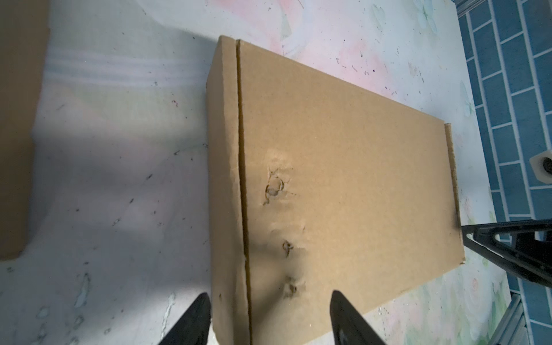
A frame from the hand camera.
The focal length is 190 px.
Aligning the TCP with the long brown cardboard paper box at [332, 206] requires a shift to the right.
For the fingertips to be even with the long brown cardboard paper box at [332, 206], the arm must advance 51 millimeters.
